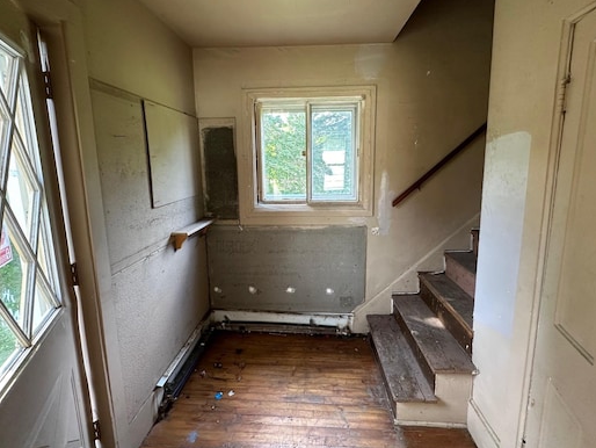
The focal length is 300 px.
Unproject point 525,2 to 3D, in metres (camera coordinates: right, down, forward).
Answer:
(0.90, -0.88, 1.14)

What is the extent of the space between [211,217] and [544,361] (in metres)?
2.29

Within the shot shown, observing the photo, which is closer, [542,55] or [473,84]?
[542,55]

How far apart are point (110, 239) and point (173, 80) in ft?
4.04

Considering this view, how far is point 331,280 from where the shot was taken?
8.64ft

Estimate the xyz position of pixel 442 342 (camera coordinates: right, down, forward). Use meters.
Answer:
(0.91, 0.74, 1.93)

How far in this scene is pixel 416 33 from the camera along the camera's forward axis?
217 centimetres

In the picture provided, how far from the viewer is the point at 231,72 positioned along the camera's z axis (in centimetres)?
233

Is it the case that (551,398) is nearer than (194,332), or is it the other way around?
(551,398)

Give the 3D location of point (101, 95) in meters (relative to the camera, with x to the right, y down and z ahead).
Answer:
(-0.87, -0.57, 1.29)

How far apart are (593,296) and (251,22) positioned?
6.97 ft

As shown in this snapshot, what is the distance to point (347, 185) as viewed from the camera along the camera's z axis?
8.39ft

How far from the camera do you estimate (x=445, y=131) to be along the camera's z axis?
231 cm

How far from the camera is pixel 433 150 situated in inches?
92.3

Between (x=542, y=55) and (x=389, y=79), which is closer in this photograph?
(x=542, y=55)

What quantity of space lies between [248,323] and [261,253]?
0.67 metres

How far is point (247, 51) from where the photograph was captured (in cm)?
230

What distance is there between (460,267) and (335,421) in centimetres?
134

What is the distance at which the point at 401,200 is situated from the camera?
2422 millimetres

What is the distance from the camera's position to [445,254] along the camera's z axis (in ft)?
8.01

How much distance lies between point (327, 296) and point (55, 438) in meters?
1.93
